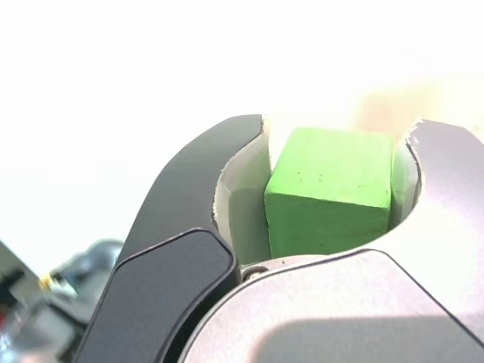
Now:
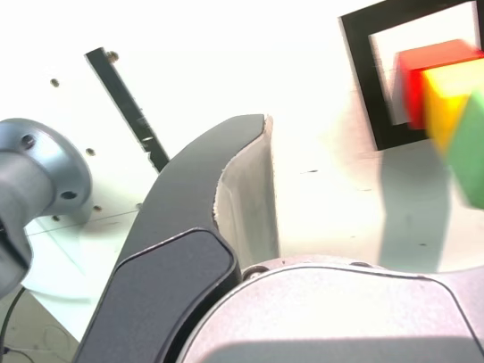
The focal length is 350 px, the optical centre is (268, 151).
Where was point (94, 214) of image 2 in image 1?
hidden
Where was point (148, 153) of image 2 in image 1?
hidden
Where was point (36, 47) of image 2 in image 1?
[123, 194]
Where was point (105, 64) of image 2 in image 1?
hidden
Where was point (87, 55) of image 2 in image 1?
hidden
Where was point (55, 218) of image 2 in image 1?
hidden
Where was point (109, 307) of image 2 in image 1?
on the gripper
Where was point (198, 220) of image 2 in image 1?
on the gripper
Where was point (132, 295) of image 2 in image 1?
on the gripper
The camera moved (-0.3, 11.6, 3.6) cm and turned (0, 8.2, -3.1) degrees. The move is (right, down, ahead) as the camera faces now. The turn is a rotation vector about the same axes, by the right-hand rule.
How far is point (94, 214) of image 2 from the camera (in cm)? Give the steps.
Same point in image 1: hidden, so can't triangulate
Estimated depth ≈ 36.1 cm
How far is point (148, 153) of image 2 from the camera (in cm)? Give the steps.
Same point in image 1: hidden, so can't triangulate
Estimated depth ≈ 31.1 cm
